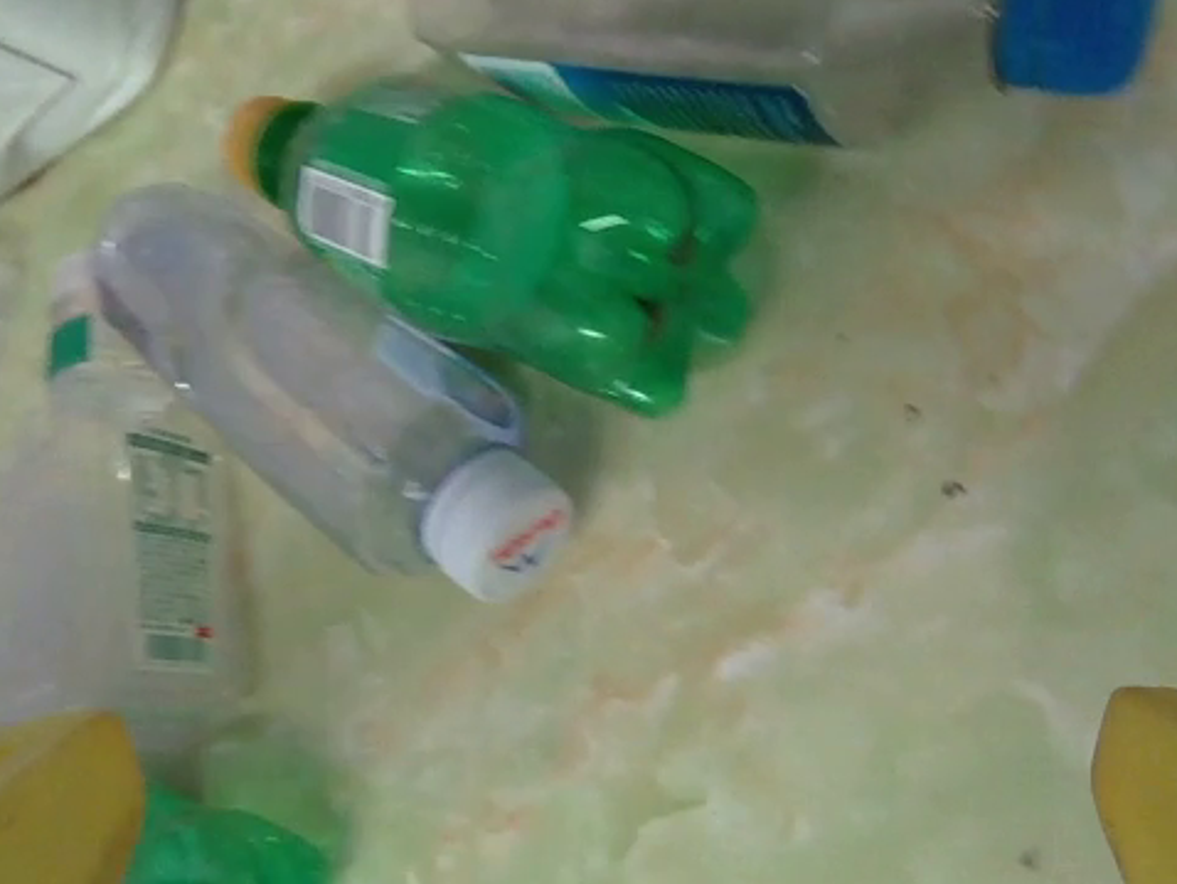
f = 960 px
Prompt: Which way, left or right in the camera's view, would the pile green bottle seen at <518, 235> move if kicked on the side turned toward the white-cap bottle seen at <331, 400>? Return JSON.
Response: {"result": "right"}

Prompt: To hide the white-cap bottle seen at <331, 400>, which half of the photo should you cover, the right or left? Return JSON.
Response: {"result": "left"}

